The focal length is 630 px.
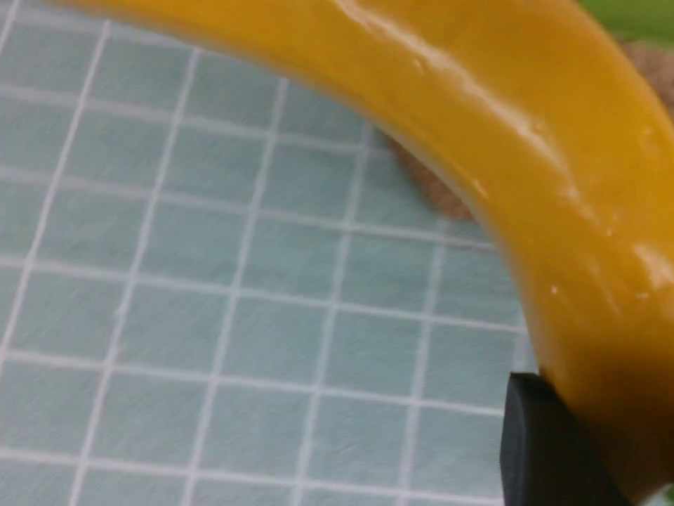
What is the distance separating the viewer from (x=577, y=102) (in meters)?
0.079

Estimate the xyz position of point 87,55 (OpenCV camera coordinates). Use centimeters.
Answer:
(-12.7, -10.1, 33.4)

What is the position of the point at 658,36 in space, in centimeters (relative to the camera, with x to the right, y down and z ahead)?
(16.2, -10.9, 31.4)

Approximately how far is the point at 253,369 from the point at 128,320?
62mm

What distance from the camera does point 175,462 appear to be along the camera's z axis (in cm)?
28.5

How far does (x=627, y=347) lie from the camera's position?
3.40 inches

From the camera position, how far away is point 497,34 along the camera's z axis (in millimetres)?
78

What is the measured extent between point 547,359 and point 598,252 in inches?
0.85

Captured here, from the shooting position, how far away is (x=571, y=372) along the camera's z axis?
0.092 meters

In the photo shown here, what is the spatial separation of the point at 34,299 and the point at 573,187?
279 millimetres

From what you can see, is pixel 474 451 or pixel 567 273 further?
pixel 474 451

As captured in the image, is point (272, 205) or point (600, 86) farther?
point (272, 205)

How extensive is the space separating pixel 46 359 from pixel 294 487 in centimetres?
12.5

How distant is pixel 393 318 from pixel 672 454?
0.215 meters

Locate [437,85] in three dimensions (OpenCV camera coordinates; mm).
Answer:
(13, -21, 81)

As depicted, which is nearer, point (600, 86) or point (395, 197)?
point (600, 86)

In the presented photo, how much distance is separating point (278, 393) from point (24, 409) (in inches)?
4.34

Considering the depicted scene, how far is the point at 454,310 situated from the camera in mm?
311

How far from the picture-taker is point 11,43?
1.093 ft

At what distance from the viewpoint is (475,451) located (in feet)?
0.967

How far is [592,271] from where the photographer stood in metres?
0.084
